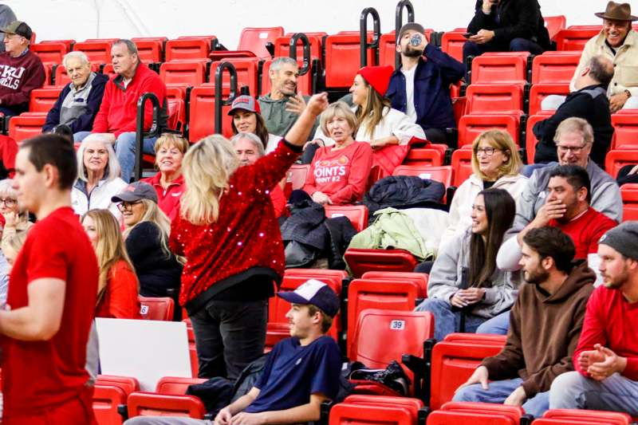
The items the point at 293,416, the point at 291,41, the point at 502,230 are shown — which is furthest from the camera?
the point at 291,41

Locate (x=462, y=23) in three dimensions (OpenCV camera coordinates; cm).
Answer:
(124, -163, 2155)

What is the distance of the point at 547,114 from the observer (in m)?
15.2

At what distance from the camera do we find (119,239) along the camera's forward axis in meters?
11.5

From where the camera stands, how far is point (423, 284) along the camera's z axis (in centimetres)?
1182

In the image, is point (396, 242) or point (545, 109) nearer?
point (396, 242)

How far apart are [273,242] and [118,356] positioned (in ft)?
4.16

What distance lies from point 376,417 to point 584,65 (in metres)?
5.99

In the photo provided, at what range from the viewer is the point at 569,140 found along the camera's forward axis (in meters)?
12.0

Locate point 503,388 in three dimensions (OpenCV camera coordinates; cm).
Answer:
(71, 68, 965)

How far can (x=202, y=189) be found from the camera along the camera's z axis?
9922mm

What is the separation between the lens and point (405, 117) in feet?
51.1

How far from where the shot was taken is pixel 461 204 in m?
12.9

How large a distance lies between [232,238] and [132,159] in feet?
21.0

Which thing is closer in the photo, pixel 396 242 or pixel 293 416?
pixel 293 416

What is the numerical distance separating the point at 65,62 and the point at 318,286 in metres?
8.30

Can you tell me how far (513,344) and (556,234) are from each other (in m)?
0.46

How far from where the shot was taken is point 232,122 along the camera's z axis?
16.4m

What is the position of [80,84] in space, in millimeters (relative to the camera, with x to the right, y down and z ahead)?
(-1711, -917, 18016)

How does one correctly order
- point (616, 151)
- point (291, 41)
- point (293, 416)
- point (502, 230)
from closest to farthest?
1. point (293, 416)
2. point (502, 230)
3. point (616, 151)
4. point (291, 41)

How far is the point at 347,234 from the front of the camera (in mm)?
13125

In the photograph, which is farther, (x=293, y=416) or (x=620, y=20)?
(x=620, y=20)

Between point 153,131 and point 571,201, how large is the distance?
18.1 ft
